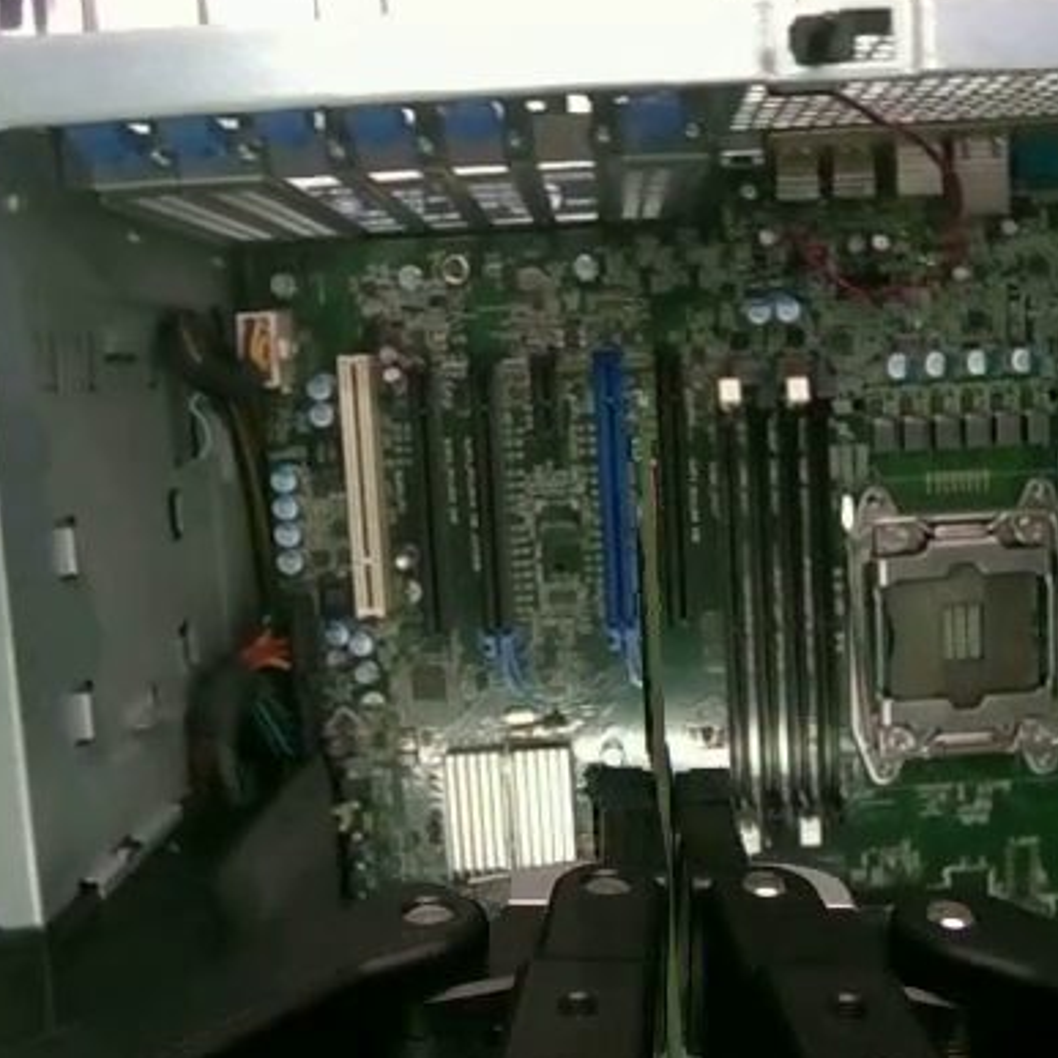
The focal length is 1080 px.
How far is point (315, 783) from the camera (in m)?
0.337
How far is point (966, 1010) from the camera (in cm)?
9.4
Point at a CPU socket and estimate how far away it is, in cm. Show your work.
Pixel: (963, 611)
Opposite edges: (957, 516), (968, 753)
Size in the image = √((968 - 957)² + (753 - 516)²) = 237 px
Real size ≈ 8.3 cm
Depth = focal length · real size / size in the image = 1080 · 8.3 / 237 = 37.8 cm
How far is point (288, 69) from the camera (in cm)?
20.5
